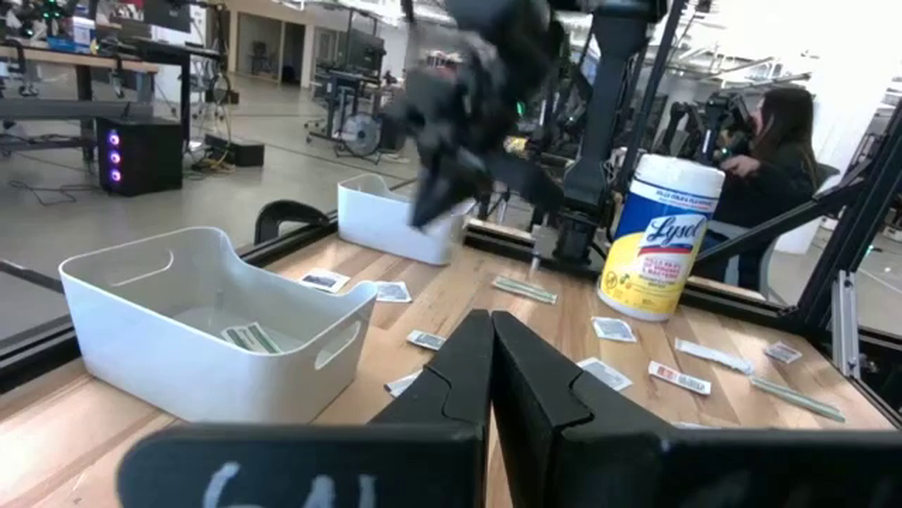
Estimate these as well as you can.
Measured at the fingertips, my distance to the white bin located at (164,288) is 38.7 cm.
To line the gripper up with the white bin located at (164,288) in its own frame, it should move 26.3 cm left and 10.2 cm down.
